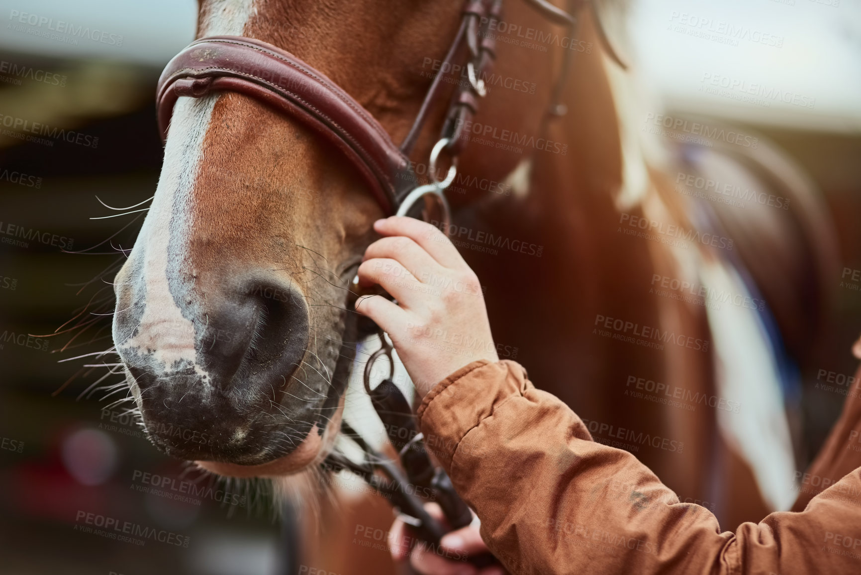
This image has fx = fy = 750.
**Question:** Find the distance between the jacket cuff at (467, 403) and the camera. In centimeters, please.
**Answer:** I'd estimate 62.2 cm.

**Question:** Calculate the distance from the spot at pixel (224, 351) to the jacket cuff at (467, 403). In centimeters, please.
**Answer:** 21.9 cm

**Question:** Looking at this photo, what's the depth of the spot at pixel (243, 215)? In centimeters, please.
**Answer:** 69.0 cm or so.

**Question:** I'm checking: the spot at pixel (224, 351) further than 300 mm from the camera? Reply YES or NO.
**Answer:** YES

